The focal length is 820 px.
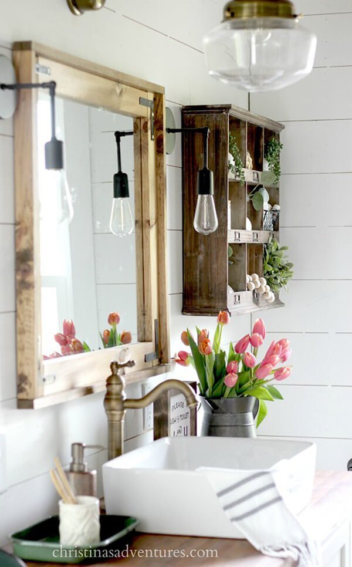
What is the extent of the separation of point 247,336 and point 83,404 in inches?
22.5

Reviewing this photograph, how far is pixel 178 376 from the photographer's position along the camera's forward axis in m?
2.57

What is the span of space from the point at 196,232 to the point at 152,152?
40 centimetres

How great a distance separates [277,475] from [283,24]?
0.87m

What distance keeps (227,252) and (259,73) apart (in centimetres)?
111

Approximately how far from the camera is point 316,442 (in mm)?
3189

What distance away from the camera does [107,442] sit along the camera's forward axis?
6.81 feet

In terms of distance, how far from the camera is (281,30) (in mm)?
1449

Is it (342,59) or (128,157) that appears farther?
(342,59)

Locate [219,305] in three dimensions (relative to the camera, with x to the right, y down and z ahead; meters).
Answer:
(0.13, 0.07, 2.56)

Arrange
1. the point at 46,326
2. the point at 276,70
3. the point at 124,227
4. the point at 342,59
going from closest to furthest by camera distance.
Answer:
the point at 276,70, the point at 46,326, the point at 124,227, the point at 342,59

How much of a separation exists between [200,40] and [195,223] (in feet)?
2.42

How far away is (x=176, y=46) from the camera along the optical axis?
2.52 metres

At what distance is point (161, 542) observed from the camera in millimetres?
1697

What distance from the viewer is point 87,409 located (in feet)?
6.63

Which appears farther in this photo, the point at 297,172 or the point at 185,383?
the point at 297,172

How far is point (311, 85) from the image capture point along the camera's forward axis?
318 cm

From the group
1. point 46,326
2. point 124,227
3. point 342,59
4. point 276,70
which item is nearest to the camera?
point 276,70

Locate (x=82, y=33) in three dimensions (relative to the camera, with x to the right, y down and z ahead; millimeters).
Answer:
(-223, -595, 1958)

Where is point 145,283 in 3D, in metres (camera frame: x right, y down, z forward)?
(-0.08, 0.00, 2.23)

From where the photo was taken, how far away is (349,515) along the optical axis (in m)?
2.00

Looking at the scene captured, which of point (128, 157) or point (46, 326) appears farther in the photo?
point (128, 157)

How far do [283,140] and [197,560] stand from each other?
199 cm
